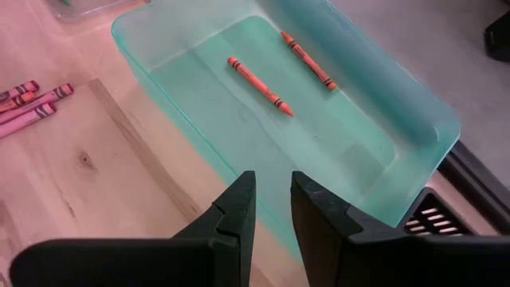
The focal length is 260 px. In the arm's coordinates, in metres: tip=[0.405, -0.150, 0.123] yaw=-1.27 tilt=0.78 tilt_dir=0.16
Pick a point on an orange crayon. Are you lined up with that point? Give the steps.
Orange crayon: at (234, 63)
Spot straight below the gripper: (244, 221)
Gap right in the picture: about -0.016 m
Gap up in the picture: about 0.158 m
Picture right, in the arm's axes = (cos(yaw), sin(yaw)) = (cos(-1.27), sin(-1.27)) = (0.296, -0.955)
Picture up, in the arm's axes = (-sin(yaw), cos(yaw)) = (0.955, 0.296)
Move = gap right * picture right + gap up * picture up = -0.016 * (0.296, -0.955) + 0.158 * (0.955, 0.296) = (0.146, 0.062) m
Goal = tip + move = (0.405, -0.150) + (0.146, 0.062) = (0.551, -0.088) m
Length of the move = sqrt(0.146^2 + 0.062^2) = 0.159 m
Lined up (within 0.02 m)? 0.159 >= 0.02, so no
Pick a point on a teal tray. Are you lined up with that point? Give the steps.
Teal tray: at (369, 136)
Spot straight below the gripper: (244, 221)
Gap right in the picture: about 0.134 m
Gap up in the picture: about 0.091 m
Picture right, in the arm's axes = (cos(yaw), sin(yaw)) = (cos(-1.27), sin(-1.27)) = (0.296, -0.955)
Picture up, in the arm's axes = (-sin(yaw), cos(yaw)) = (0.955, 0.296)
Move = gap right * picture right + gap up * picture up = 0.134 * (0.296, -0.955) + 0.091 * (0.955, 0.296) = (0.127, -0.101) m
Goal = tip + move = (0.405, -0.150) + (0.127, -0.101) = (0.532, -0.251) m
Length of the move = sqrt(0.127^2 + (-0.101)^2) = 0.162 m
Lined up (within 0.02 m)? 0.162 >= 0.02, so no
